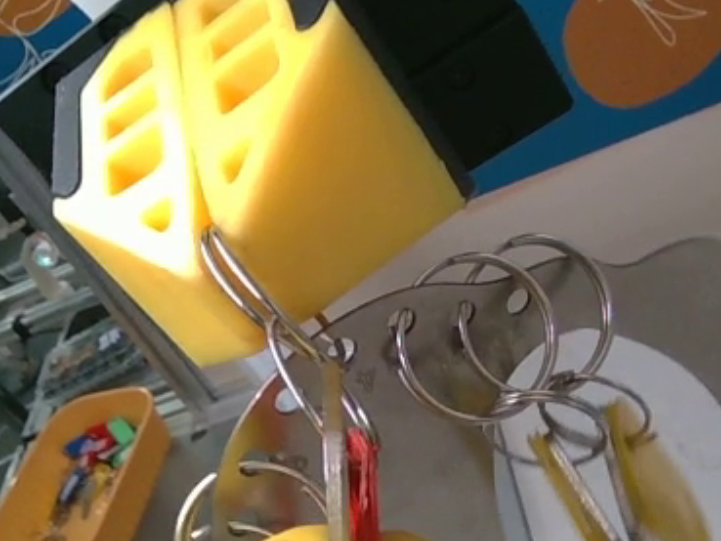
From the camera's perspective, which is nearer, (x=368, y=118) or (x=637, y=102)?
(x=368, y=118)

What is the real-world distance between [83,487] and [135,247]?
0.884 metres

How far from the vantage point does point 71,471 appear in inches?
35.76

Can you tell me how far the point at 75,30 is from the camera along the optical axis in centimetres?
69.1

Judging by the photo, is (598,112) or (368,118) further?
(598,112)

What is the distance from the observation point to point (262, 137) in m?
0.091

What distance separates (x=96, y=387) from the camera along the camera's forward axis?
1.021m

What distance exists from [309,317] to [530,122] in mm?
84

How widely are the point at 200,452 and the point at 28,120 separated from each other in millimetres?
763

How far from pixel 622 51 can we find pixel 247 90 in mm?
697

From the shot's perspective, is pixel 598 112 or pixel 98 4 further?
pixel 598 112

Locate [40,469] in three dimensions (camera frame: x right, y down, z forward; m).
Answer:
(-0.378, 0.235, 0.892)

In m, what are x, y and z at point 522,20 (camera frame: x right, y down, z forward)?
(0.031, -0.048, 0.150)

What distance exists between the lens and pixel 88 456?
0.915 m

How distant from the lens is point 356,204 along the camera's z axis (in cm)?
9.6

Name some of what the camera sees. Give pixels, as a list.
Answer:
- keyring (245, 295)
- red-headed key (354, 500)

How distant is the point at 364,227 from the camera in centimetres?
9.7

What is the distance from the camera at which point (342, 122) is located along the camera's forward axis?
96mm
